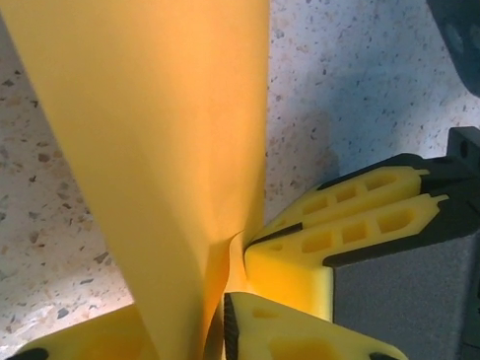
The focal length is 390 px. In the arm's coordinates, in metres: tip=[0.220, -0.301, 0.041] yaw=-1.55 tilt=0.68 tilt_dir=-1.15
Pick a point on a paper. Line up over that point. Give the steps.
Paper: pixel (154, 108)
Where the gripper would land: (208, 309)
Error right in the image ≈ -0.004 m
Error up in the image ≈ 0.047 m
Image right, in the arm's axes = (cos(yaw), sin(yaw)) = (cos(-1.55), sin(-1.55)) = (0.021, -1.000)
Image up, in the arm's axes = (-sin(yaw), cos(yaw)) = (1.000, 0.021)
Move = error right · image right + error up · image up = -0.004 · (0.021, -1.000) + 0.047 · (1.000, 0.021) = (0.047, 0.005) m
Goal = tip + move = (0.220, -0.301) + (0.047, 0.005) = (0.267, -0.296) m
Length of the move = √(0.047² + 0.005²) = 0.047 m
Lined up to begin with (within 0.02 m)? 0.047 ≥ 0.02, so no
